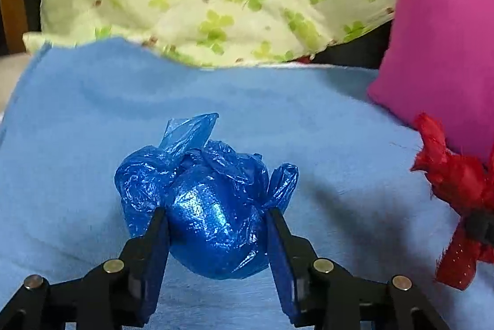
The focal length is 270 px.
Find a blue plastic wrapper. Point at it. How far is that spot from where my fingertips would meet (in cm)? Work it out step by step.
Where the fingertips would meet: pixel (214, 216), depth ~ 13.1 cm
Blue plastic wrapper: pixel (216, 193), depth ~ 11.7 cm
Forward = object depth - fingertip depth = 11.7 - 13.1 = -1.4 cm
Right of the fingertips ~ 0.1 cm
Down from the fingertips ~ -1.4 cm
Distance = sqrt(forward**2 + right**2 + down**2) = sqrt((-1.4)**2 + 0.1**2 + (-1.4)**2) = 2.0 cm
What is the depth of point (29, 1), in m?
0.642
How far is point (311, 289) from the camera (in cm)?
6.9
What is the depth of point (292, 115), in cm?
40.3
